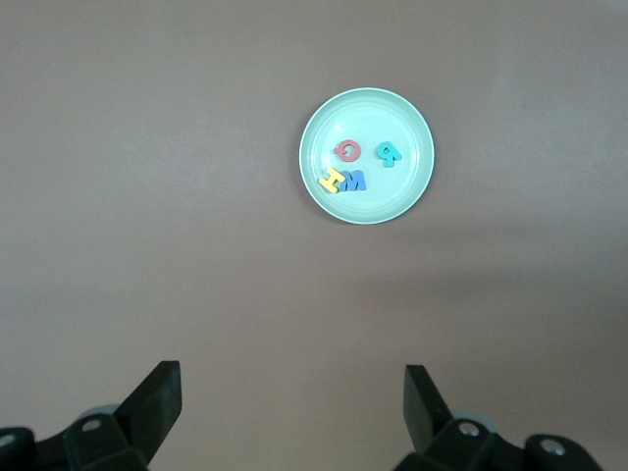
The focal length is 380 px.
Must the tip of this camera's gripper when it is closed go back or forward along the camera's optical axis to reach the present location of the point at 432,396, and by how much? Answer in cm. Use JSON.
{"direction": "back", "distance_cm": 4.2}

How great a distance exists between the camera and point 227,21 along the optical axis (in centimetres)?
56.9

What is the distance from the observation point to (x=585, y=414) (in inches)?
24.92

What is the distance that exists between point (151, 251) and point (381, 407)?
46.2cm

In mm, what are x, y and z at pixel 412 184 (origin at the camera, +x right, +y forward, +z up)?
(146, 579, 83)

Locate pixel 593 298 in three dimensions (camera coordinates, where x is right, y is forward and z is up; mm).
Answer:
(446, 609, -96)

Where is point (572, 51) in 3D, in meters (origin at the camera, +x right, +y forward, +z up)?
(0.380, 0.560, 0.280)

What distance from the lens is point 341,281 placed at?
0.616 metres

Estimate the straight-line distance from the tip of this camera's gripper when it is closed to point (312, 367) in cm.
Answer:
49.5

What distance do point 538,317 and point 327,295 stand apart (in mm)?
346

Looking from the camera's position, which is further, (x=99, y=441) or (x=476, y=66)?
(x=476, y=66)

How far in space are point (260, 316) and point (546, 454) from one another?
22.02 inches

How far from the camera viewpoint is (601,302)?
61.0cm

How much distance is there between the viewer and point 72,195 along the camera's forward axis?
1.993 feet

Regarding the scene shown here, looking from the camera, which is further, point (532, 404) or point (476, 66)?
point (532, 404)

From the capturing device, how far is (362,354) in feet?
2.067

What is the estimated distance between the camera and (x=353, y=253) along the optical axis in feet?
1.999

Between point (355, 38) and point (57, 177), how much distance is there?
1.694ft

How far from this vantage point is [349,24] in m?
0.565

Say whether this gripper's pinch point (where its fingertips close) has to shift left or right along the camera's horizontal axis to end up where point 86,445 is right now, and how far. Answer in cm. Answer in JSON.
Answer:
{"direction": "left", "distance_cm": 4.8}

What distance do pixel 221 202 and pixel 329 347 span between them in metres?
0.295

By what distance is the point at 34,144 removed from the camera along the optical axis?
59.8 centimetres

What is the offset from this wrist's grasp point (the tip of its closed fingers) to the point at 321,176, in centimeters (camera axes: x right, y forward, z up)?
(1.7, 42.0, 16.0)

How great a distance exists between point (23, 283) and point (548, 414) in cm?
90.7

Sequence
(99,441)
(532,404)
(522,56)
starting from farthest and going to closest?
1. (532,404)
2. (522,56)
3. (99,441)

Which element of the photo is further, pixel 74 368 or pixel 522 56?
pixel 74 368

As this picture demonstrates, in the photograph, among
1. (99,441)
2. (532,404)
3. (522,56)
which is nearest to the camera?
(99,441)
